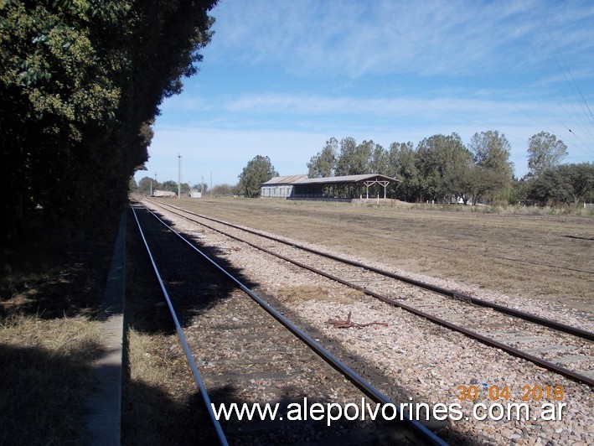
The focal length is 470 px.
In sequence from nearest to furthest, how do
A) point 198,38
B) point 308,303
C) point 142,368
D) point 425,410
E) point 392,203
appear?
1. point 425,410
2. point 142,368
3. point 308,303
4. point 198,38
5. point 392,203

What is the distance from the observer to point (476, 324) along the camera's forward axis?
8159 mm

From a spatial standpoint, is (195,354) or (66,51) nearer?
(66,51)

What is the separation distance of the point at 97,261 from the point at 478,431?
503 inches

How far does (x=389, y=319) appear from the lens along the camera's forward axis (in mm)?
8329

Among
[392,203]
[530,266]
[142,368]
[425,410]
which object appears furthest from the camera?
[392,203]

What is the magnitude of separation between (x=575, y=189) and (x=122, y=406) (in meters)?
77.2

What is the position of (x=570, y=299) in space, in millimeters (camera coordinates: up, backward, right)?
(-1689, -10263, 6012)

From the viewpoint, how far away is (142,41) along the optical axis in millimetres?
8490

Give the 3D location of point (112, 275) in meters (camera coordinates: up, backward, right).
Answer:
(-1.30, -11.57, -4.58)

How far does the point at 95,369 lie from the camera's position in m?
5.46

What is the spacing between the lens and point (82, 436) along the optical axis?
395 centimetres

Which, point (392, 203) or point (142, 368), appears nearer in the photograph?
point (142, 368)

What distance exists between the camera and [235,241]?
72.6 ft

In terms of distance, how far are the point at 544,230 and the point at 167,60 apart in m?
24.7

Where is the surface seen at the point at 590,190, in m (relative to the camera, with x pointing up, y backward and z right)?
(4.69, -67.98, 42.75)

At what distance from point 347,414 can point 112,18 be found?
542 cm

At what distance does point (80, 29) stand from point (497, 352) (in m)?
6.97

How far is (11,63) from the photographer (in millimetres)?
5232

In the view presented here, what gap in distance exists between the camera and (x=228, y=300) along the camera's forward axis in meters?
9.98

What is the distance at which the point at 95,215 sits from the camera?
32.1 feet

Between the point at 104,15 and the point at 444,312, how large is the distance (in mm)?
7406

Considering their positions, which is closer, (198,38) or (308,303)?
(308,303)
